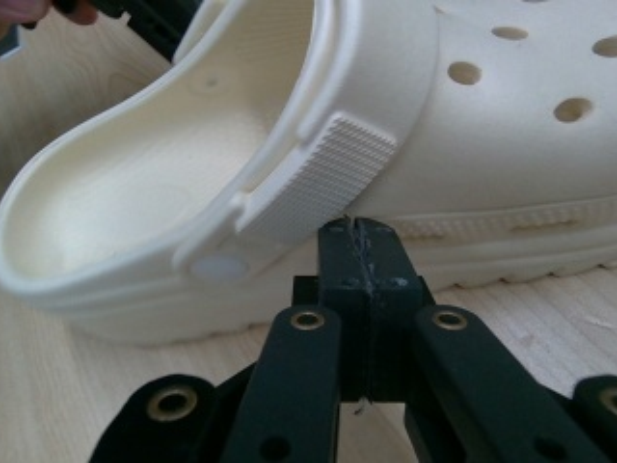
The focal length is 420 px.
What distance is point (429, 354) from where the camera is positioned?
6.5cm

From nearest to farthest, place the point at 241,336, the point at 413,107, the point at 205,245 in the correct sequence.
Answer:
1. the point at 413,107
2. the point at 205,245
3. the point at 241,336

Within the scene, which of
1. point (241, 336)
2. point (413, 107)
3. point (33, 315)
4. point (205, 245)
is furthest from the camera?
point (33, 315)

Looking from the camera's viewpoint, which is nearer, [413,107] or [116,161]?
[413,107]

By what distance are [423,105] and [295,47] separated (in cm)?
7.1

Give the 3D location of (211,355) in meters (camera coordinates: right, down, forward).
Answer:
(-0.037, 0.048, 0.161)

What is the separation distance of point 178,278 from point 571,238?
0.12m

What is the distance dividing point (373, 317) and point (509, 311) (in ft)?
0.27

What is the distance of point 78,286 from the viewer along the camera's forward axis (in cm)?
14.2

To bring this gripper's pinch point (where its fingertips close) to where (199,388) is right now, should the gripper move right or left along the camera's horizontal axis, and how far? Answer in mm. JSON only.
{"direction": "left", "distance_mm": 27}

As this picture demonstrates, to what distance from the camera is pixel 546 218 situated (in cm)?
12.4

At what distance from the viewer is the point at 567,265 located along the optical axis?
0.13 meters

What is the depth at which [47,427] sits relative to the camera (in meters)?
0.17

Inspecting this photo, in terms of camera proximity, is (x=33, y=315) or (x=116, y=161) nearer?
(x=116, y=161)

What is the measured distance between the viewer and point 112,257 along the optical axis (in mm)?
137

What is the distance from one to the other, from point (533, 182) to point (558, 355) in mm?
56

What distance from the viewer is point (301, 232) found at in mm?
108

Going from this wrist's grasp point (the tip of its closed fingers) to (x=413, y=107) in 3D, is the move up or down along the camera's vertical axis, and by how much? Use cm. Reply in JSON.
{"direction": "up", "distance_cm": 3.8}

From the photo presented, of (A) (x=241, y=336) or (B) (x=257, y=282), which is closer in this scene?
(B) (x=257, y=282)

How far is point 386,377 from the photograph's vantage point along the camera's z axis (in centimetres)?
8.0

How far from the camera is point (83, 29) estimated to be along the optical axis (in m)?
0.31

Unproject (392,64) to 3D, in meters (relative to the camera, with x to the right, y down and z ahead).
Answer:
(0.020, -0.041, 0.101)

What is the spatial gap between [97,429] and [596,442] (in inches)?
6.59

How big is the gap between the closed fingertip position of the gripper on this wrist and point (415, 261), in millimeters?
20

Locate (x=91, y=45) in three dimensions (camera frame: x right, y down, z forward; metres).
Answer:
(-0.152, -0.131, 0.296)

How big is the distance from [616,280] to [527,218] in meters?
0.04

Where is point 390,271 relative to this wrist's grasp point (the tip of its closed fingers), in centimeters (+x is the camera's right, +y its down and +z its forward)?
(0.4, 0.1, -3.0)
